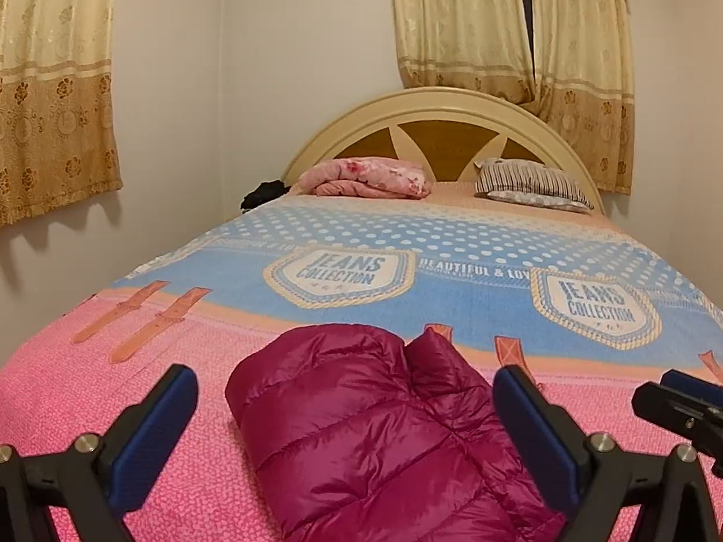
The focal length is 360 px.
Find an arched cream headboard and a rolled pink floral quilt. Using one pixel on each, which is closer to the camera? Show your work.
Arched cream headboard: at (445, 103), depth ≈ 162.9 cm
Rolled pink floral quilt: at (367, 178), depth ≈ 137.4 cm
Compare the depths: 137.4 < 162.9
Closer: rolled pink floral quilt
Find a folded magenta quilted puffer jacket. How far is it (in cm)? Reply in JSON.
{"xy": [387, 455], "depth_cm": 21.3}
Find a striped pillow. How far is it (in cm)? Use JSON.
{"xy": [532, 184], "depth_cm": 142.0}
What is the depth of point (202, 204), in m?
1.944
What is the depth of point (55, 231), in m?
1.058
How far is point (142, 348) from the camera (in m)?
0.424
